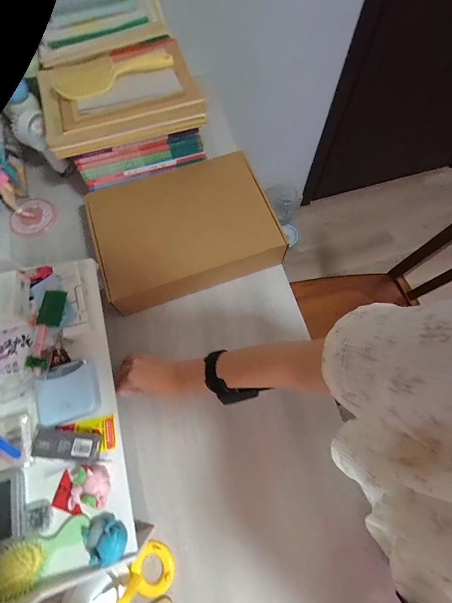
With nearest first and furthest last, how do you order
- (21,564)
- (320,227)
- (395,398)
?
(395,398) → (21,564) → (320,227)

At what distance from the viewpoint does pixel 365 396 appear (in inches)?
11.04

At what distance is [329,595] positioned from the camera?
484 millimetres

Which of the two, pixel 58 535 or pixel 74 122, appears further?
pixel 74 122

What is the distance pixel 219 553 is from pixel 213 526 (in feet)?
0.125

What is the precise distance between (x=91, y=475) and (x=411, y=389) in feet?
1.332

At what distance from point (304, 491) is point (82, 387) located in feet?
1.354

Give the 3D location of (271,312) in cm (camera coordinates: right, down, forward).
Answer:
(9.3, 2.3, 63.0)

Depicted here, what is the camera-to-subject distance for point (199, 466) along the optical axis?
1.778 ft

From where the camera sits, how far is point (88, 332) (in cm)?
48.7

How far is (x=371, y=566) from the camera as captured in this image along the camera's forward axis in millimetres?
492

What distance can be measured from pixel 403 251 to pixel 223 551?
1.415 metres

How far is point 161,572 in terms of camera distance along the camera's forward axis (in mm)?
482

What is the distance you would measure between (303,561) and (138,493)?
0.294 metres

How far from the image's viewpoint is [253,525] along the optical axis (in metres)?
0.518

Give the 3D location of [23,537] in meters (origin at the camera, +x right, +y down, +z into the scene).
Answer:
(-0.268, 0.312, 0.405)

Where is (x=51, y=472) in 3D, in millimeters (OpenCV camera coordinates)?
(-254, 249, 447)

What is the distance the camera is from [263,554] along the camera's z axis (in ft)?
1.650

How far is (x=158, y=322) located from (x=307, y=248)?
1.062 m

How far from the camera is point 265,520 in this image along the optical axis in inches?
20.55

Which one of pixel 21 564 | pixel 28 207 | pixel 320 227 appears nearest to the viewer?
pixel 21 564

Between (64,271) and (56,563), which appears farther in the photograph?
(64,271)

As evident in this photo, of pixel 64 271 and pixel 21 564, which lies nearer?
pixel 21 564
